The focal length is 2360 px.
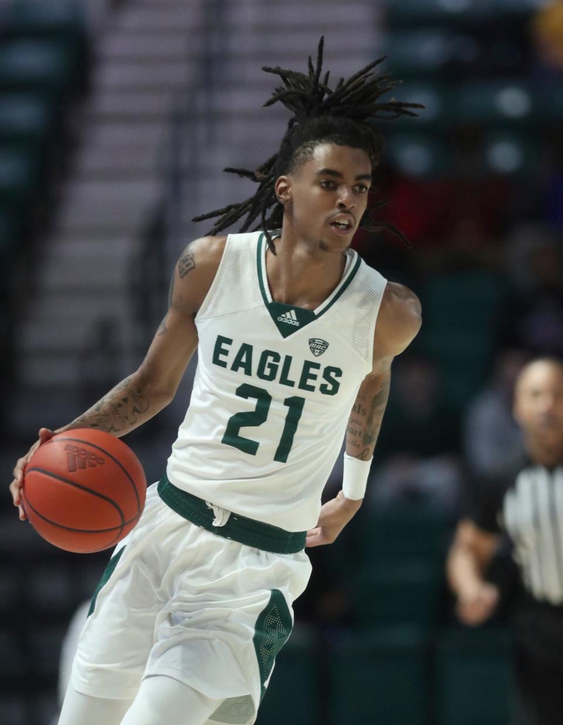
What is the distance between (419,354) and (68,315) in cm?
341

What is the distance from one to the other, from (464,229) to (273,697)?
23.1ft

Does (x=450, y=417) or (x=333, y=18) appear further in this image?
(x=333, y=18)

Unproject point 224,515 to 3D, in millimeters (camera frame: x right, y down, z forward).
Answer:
(-161, 437, 6738)

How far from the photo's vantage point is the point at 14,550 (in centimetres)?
1584

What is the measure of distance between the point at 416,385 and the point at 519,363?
34.6 inches

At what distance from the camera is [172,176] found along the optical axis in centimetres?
1967

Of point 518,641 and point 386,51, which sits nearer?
point 518,641

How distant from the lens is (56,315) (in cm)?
1905

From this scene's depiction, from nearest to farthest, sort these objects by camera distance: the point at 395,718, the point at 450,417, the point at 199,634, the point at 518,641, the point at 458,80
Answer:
the point at 199,634 → the point at 518,641 → the point at 395,718 → the point at 450,417 → the point at 458,80

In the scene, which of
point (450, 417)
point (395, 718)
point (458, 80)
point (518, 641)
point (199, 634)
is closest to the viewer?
point (199, 634)

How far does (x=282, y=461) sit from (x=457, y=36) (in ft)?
50.1

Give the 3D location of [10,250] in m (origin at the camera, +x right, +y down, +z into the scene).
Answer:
(-2.18, -0.90, 19.03)

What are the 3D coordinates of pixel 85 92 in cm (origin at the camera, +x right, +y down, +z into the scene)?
(-191, -263, 2305)

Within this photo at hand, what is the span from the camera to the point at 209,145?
20750mm

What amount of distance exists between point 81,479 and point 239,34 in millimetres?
17256

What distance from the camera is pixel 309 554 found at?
45.5ft

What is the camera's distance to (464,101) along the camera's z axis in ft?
68.1

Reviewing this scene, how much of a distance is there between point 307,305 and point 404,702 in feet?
22.5

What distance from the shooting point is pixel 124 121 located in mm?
22406

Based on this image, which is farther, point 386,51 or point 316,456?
point 386,51

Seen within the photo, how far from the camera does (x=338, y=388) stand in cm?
686

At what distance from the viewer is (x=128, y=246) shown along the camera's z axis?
1987cm
